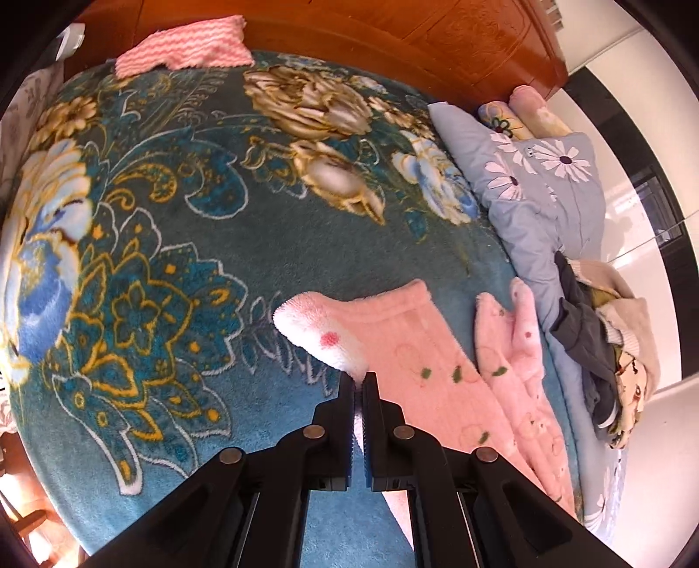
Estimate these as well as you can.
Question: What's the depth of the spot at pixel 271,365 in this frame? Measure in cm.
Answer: 16.7 centimetres

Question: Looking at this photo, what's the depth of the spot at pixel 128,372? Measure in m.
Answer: 0.113 metres

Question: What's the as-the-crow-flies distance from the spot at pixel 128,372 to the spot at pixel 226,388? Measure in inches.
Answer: 2.6 inches

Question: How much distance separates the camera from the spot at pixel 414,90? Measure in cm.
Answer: 52.7 centimetres

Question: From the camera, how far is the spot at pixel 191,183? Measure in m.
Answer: 0.173 metres

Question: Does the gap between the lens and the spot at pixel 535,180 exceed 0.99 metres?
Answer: No

